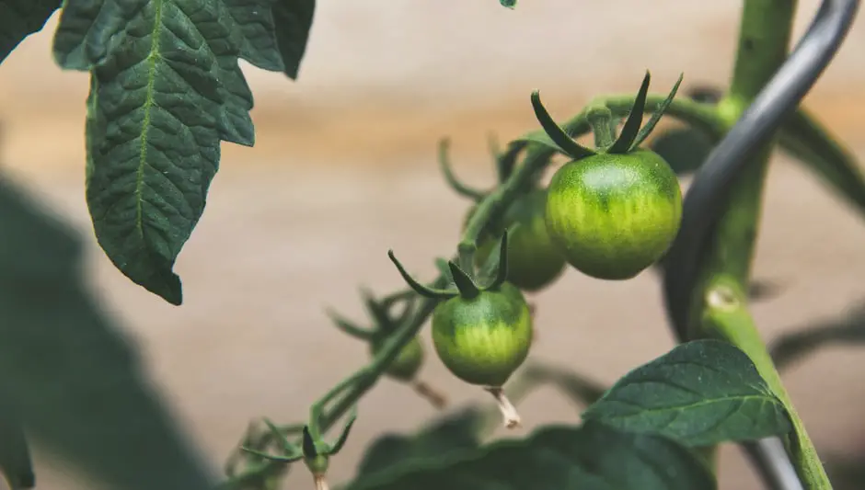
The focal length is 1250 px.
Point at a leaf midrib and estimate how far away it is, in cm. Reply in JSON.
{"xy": [689, 406], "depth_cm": 23.2}
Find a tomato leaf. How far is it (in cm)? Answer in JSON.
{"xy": [695, 397], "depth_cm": 23.3}
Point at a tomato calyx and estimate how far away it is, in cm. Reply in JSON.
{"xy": [604, 126], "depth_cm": 23.6}
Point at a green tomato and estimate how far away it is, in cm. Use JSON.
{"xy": [614, 212], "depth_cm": 22.8}
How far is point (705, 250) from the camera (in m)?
0.283
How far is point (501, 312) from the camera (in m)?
0.241
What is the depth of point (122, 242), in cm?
22.4
